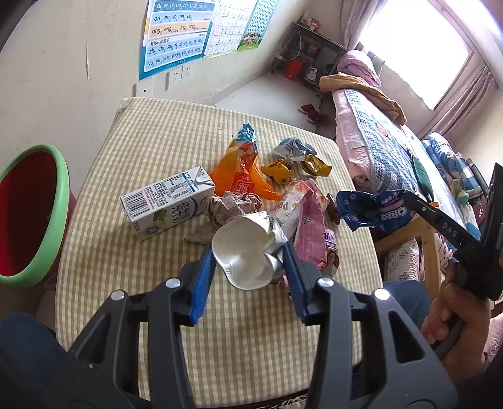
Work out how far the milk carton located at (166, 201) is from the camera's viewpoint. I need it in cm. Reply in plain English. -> The camera sees the milk carton located at (166, 201) at a depth of 19.6 centimeters.
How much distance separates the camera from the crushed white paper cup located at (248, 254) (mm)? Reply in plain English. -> From the lens, the crushed white paper cup located at (248, 254) is about 108 millimeters away.
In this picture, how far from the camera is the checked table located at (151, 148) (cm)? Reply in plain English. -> The camera sees the checked table located at (151, 148) at a depth of 28.9 centimeters.
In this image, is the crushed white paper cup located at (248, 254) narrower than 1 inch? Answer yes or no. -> no
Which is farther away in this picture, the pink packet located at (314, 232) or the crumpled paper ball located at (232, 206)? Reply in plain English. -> When the pink packet located at (314, 232) and the crumpled paper ball located at (232, 206) are compared by camera distance, the farther is the pink packet.
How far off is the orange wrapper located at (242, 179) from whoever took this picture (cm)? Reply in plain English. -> The distance between the lens and the orange wrapper located at (242, 179) is 28.1 centimeters.
